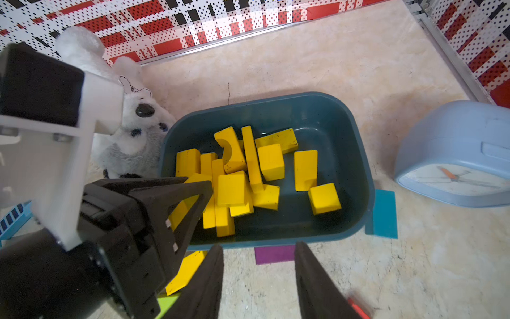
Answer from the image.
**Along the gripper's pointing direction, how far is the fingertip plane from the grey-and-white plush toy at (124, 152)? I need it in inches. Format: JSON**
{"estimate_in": 6}

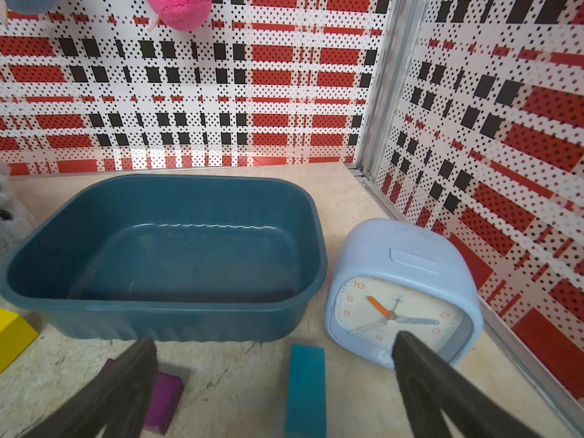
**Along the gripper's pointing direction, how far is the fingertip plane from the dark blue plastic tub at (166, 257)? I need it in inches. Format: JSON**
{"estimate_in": 6}

